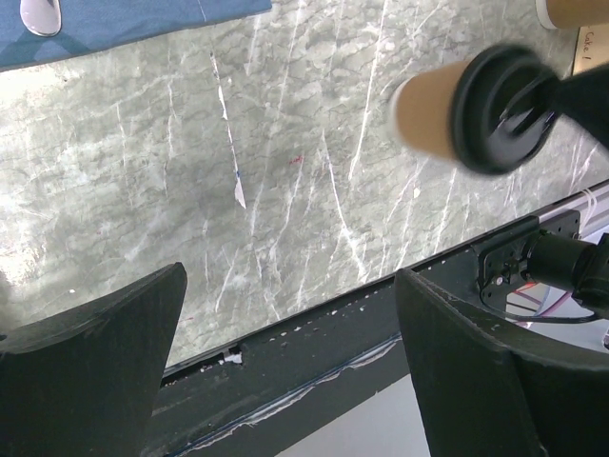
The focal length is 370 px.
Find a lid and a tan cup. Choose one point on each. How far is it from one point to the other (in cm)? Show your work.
Lid: pixel (501, 116), depth ≈ 23.7 cm
Tan cup: pixel (557, 19), depth ≈ 38.5 cm
Gap in the image plane ≈ 20.2 cm
Depth gap = 38.5 − 23.7 = 14.8 cm
Total distance = √(gap in the image plane² + depth gap²) = √(20.2² + 14.8²) = 25.0 cm
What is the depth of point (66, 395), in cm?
7.6
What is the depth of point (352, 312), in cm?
35.6
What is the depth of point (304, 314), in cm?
33.4
